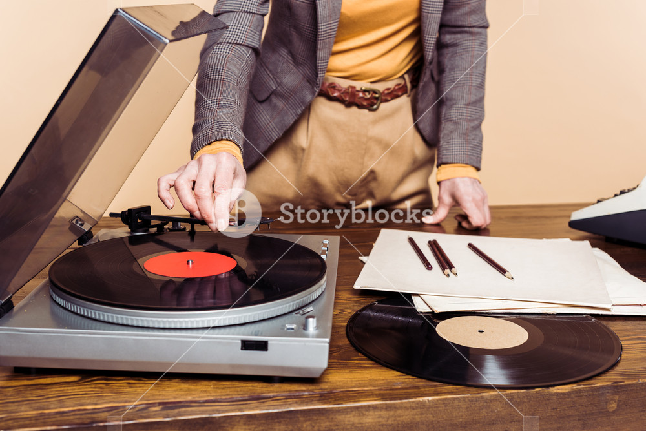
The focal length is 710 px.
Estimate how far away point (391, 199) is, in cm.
150.6
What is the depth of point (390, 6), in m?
1.301
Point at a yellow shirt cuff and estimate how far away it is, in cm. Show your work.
Location: (221, 149)
Edges: (196, 152), (239, 150)
Span in the image = sqrt((239 - 196)**2 + (152 - 150)**2) = 43 px
Physical span ~ 6.6 cm
Distance from the camera = focal length * physical span / span in the image = 710 * 6.6 / 43 = 109.0 cm
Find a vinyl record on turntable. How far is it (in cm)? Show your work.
Location: (187, 280)
Edges: (51, 282), (324, 276)
Span in the image = sqrt((324 - 51)**2 + (282 - 276)**2) = 273 px
Physical span ~ 29.5 cm
Distance from the camera = focal length * physical span / span in the image = 710 * 29.5 / 273 = 76.7 cm
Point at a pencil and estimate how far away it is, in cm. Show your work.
Location: (490, 261)
Edges: (468, 243), (513, 279)
Span in the image = sqrt((513 - 468)**2 + (279 - 243)**2) = 58 px
Physical span ~ 7.5 cm
Distance from the camera = focal length * physical span / span in the image = 710 * 7.5 / 58 = 91.8 cm
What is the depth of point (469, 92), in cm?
137.8
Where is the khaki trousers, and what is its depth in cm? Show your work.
Location: (347, 158)
Edges: (247, 175), (433, 149)
Span in the image = sqrt((433 - 247)**2 + (175 - 149)**2) = 188 px
Physical span ~ 37.9 cm
Distance from the camera = focal length * physical span / span in the image = 710 * 37.9 / 188 = 143.1 cm
